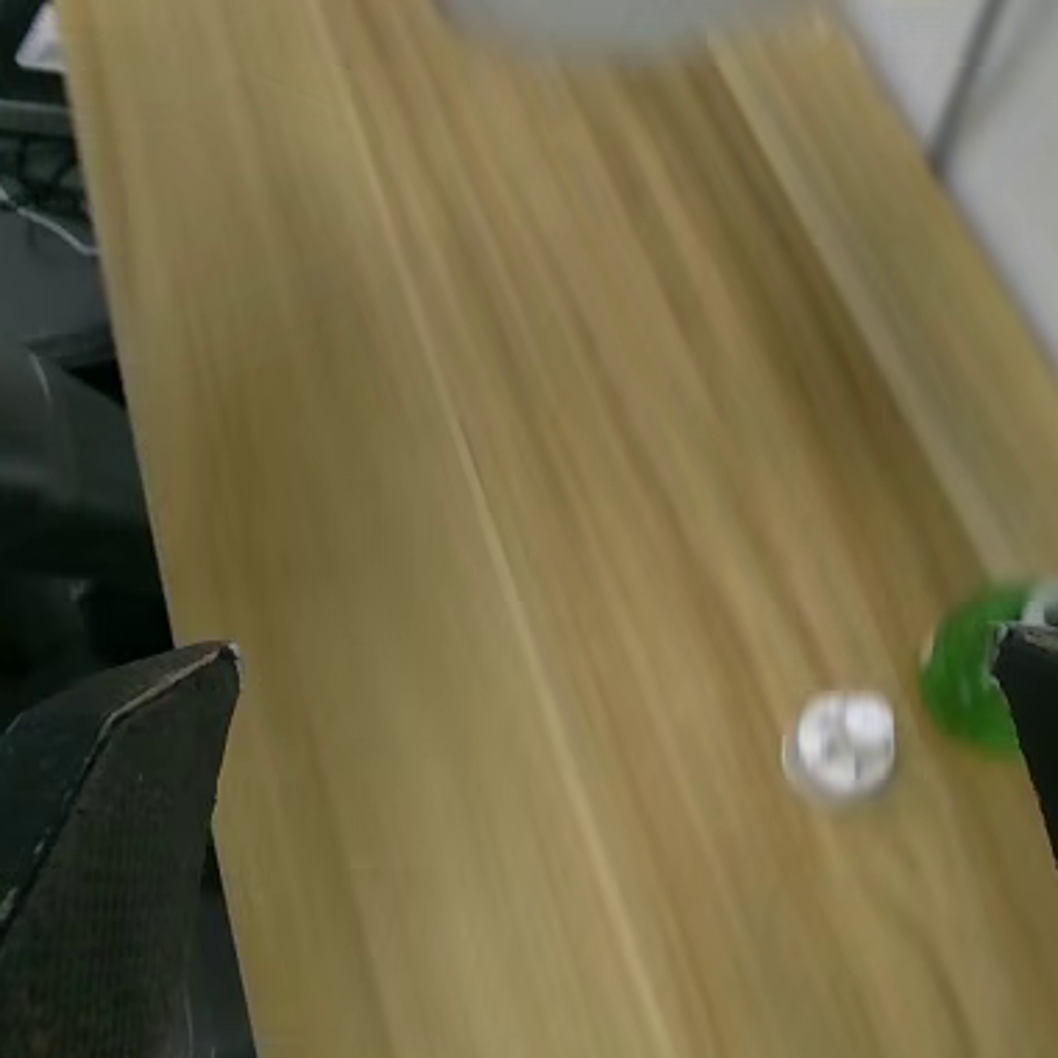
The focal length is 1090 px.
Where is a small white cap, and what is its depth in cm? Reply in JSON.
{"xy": [842, 744], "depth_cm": 30.8}
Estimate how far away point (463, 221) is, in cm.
37.9
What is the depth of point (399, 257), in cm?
37.2
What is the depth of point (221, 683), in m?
0.097
